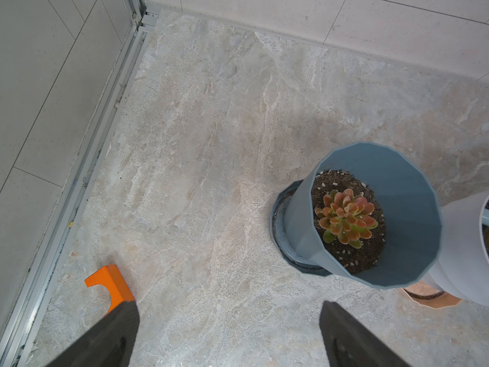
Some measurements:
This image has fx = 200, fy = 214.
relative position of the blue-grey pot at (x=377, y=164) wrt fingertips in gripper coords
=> I can touch the blue-grey pot at (x=377, y=164) with my fingertips by moving 17.7 centimeters right, 0.5 centimeters up and 17.0 centimeters forward.
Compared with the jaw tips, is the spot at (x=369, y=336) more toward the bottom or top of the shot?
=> The spot at (x=369, y=336) is nearer the bottom of the shot than the jaw tips.
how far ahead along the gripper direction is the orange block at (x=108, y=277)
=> Along the gripper's pointing direction, the orange block at (x=108, y=277) lies ahead of the fingertips by 12.4 centimeters.
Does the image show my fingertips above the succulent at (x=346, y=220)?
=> No.
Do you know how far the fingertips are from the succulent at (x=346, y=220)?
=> Measured from the fingertips, the succulent at (x=346, y=220) is 19.1 centimeters away.
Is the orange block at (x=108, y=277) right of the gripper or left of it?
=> To grasp the orange block at (x=108, y=277), the jaws have to slide left.
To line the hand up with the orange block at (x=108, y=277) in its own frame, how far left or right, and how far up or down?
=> The in-plane displacement from the gripper axis to the orange block at (x=108, y=277) amounts to 15.3 centimeters left and 11.8 centimeters down.
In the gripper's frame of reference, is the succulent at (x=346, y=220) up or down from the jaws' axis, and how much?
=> For the arm to point straight at the succulent at (x=346, y=220), its up/down shift in the gripper's frame is 4.3 centimeters down.
